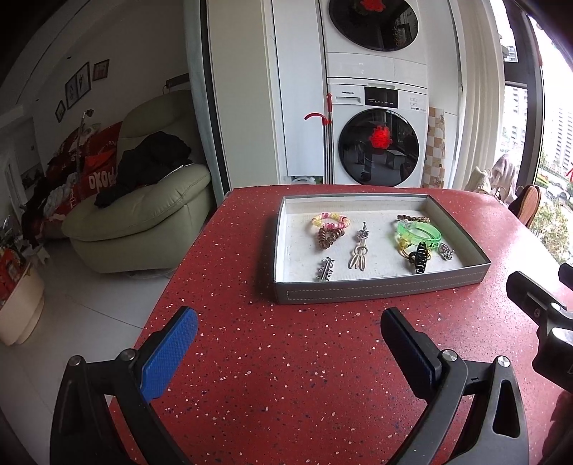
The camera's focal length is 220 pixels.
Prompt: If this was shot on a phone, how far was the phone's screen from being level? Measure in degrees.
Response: 57°

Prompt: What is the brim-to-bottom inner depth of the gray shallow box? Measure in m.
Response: 0.032 meters

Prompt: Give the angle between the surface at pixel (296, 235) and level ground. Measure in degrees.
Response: 1°

